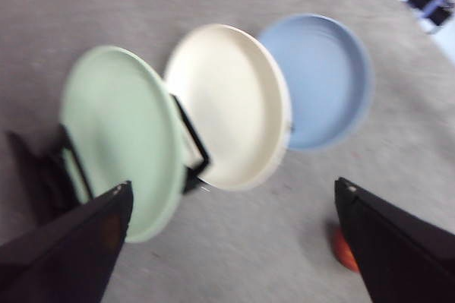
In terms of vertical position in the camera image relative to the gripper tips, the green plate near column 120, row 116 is further up.
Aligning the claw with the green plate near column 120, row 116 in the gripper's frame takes 130 mm left and 61 mm down.
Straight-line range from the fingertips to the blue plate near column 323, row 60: 417 mm.
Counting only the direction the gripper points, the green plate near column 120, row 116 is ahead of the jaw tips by 254 mm.
